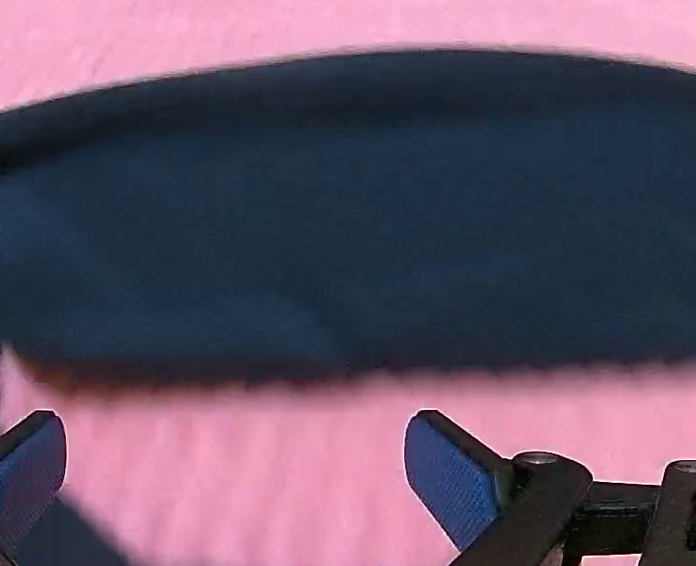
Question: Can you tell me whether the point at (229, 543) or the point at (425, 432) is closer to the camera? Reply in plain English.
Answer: Should be the point at (425, 432).

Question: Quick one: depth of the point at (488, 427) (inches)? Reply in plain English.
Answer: That's 9.6 inches.

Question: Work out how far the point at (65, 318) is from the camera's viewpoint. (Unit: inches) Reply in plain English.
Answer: I'd say 10.8 inches.

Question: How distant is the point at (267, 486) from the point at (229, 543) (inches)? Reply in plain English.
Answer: That's roughly 1.0 inches.

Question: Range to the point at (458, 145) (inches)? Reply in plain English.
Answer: Looks like 12.1 inches.

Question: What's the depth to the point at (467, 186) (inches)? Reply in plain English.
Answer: About 11.6 inches.

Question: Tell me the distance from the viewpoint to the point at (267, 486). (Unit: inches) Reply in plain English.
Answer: That's 9.4 inches.

